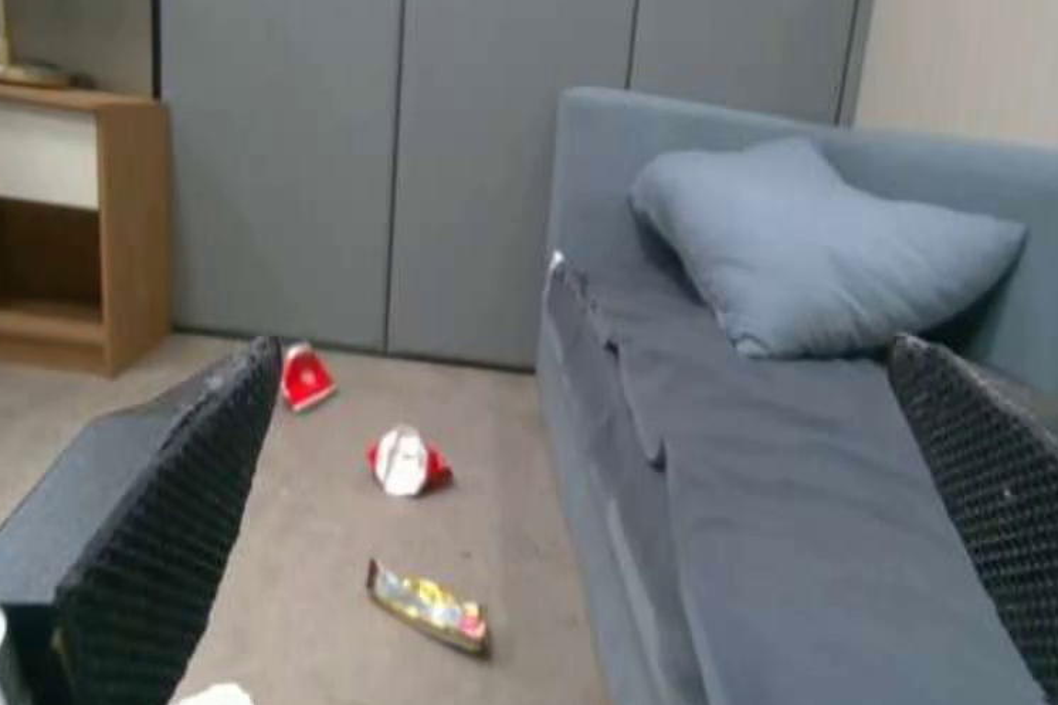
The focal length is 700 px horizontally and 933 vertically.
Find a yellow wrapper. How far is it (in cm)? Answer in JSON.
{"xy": [458, 622], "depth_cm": 93.1}
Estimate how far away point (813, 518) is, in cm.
63.4
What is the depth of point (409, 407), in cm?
161.5
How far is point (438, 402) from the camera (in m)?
1.68
